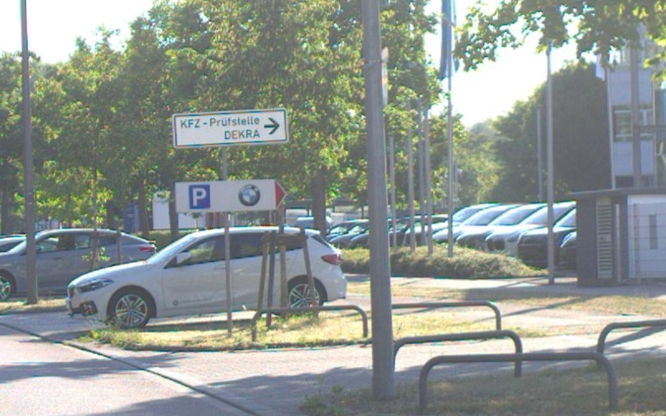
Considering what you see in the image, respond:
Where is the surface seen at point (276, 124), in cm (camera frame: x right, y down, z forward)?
(-73, -109, 3748)

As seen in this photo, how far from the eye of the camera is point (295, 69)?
3862 cm

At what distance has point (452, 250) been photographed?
6921 cm

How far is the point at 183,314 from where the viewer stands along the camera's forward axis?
4359 centimetres

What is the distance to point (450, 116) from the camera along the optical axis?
69.4 meters

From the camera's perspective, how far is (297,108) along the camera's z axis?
1480 inches

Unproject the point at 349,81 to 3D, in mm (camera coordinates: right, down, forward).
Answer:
(233, -1724, 39544)

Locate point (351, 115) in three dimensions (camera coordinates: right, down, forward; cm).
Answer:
(25, -125, 3944)

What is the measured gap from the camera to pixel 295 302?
129ft

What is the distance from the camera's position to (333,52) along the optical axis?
38696mm

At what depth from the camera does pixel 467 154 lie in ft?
248

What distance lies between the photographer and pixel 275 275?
144 feet
